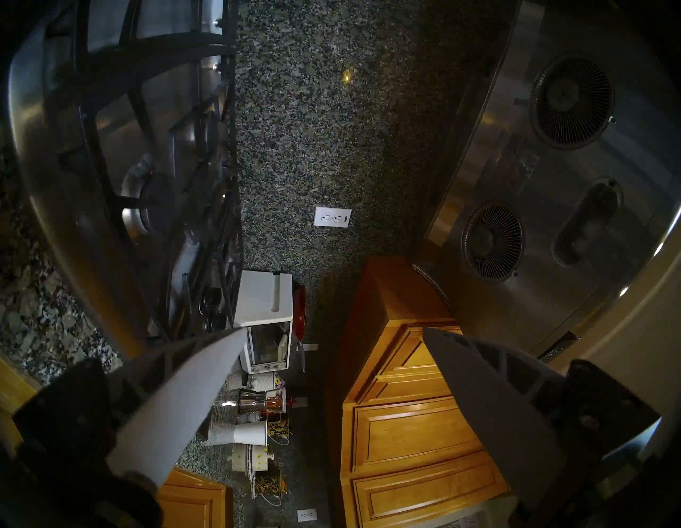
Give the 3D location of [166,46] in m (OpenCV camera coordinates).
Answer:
(-0.146, -0.186, 0.178)

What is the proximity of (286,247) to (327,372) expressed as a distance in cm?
101.4

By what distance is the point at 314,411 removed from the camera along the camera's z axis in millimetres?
1659

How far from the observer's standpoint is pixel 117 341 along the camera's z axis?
0.20m

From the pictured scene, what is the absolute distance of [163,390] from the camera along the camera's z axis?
0.205 feet

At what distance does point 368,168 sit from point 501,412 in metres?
0.71

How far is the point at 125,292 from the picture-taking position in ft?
0.64

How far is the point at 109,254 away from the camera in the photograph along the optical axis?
0.550ft

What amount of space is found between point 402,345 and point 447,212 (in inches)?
17.31

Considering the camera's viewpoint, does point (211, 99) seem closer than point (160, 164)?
No

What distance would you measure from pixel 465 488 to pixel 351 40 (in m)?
2.07

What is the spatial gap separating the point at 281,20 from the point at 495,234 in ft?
2.27

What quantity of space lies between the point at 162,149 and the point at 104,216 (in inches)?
4.48

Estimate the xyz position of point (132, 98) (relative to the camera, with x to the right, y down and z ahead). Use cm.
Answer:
(-14.8, -11.8, 15.5)

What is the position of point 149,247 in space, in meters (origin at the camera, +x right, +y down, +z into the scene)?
(-0.172, -0.013, 0.223)

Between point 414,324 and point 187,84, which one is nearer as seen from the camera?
point 187,84

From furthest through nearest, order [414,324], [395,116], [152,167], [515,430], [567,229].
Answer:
[414,324], [395,116], [567,229], [152,167], [515,430]

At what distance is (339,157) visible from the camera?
678mm

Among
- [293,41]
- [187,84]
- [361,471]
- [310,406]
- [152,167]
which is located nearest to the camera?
[152,167]

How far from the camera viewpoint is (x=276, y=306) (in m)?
0.82

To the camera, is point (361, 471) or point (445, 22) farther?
point (361, 471)

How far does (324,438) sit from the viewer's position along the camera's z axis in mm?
1565

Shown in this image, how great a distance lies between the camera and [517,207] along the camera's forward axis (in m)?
0.56
